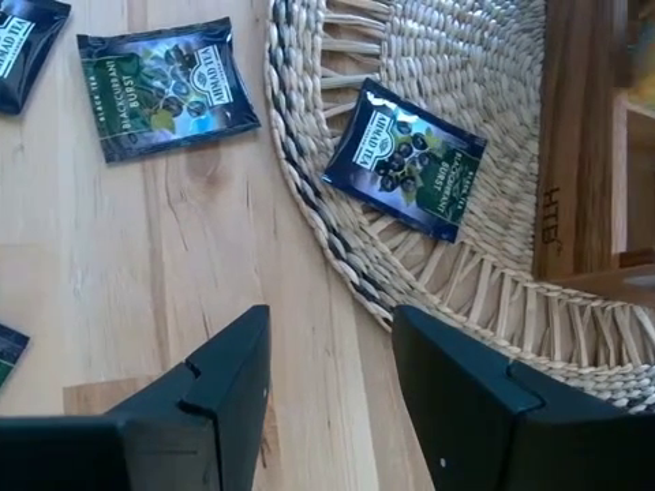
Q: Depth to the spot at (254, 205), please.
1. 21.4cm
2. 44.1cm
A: 1
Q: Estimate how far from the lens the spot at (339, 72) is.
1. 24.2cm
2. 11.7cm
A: 1
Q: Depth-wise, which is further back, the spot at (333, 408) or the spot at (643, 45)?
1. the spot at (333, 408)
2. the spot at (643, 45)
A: 2
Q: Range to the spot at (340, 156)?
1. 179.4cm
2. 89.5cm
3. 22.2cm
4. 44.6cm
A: 3
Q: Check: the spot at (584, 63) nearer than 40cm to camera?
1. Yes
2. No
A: 1
